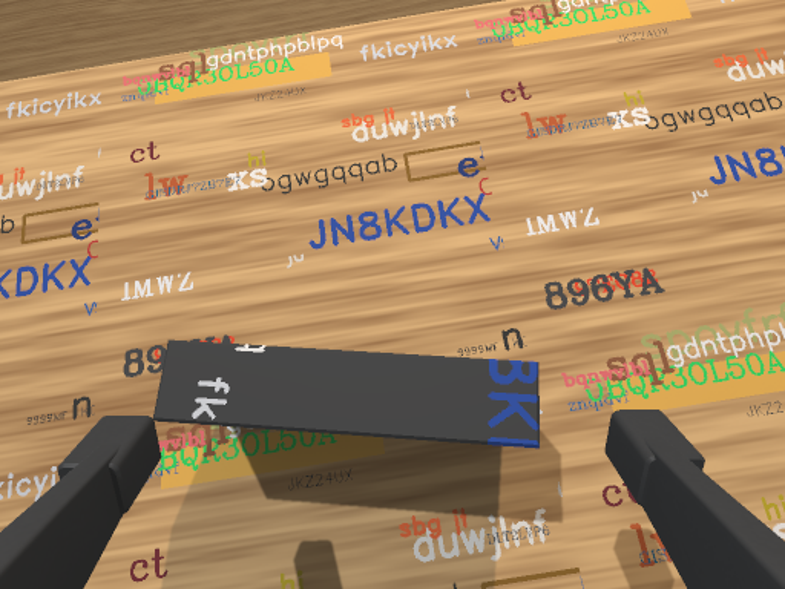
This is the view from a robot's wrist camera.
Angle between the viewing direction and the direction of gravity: 17 degrees
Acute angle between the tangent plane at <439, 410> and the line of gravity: 90 degrees
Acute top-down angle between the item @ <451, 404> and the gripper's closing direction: 5 degrees
